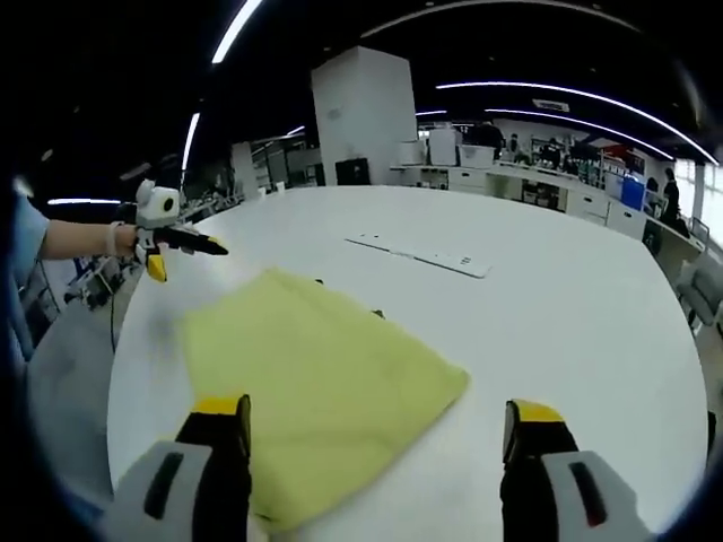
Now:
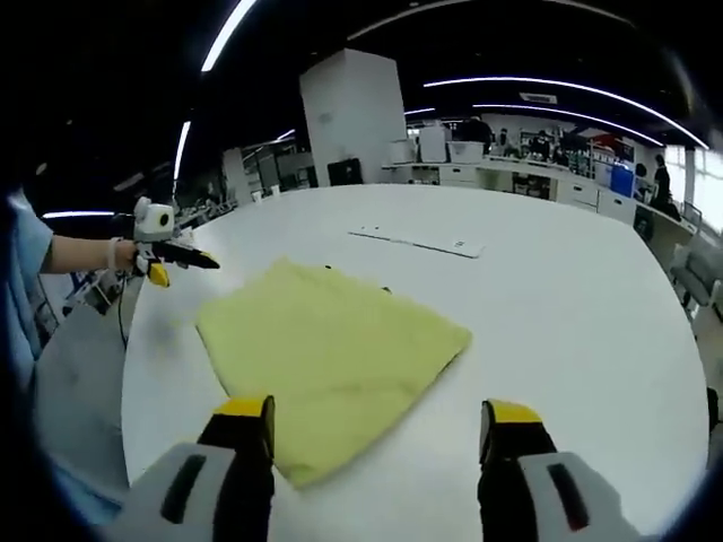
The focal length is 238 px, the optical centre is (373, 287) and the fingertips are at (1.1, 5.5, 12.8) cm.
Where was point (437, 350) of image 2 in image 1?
[427, 396]
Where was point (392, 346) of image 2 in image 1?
[377, 387]
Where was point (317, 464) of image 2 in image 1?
[290, 515]
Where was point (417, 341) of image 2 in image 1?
[406, 384]
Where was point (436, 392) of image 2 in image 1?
[424, 442]
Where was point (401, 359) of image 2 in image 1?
[385, 406]
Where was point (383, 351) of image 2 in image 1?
[367, 393]
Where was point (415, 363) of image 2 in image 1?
[401, 410]
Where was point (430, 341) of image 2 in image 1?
[421, 384]
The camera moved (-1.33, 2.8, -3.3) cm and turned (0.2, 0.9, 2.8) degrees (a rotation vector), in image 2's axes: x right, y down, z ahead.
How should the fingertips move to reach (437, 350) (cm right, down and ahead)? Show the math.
Match in image 1: (427, 396)
Lens distortion: too large to triangulate
Depth by eye: about 20.2 cm
Right of the camera: about 5.7 cm
Down from the camera: about 5.6 cm
Offset = (right, down, depth) - fingertips = (5.7, 5.6, 20.2) - (1.1, 5.5, 12.8) = (4.6, 0.1, 7.4) cm
Between the fingers? no
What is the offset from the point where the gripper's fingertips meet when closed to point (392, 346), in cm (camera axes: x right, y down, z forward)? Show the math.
Match in image 1: (377, 387)
Lens distortion: too large to triangulate
Depth by eye: about 21.7 cm
Right of the camera = (x - centre x) * depth / focal length = (392 - 373) * 21.7 / 238 = 1.7 cm
Down from the camera = (y - centre y) * depth / focal length = (346 - 287) * 21.7 / 238 = 5.4 cm
Offset = (right, down, depth) - fingertips = (1.7, 5.4, 21.7) - (1.1, 5.5, 12.8) = (0.6, -0.1, 8.9) cm
Between the fingers? no
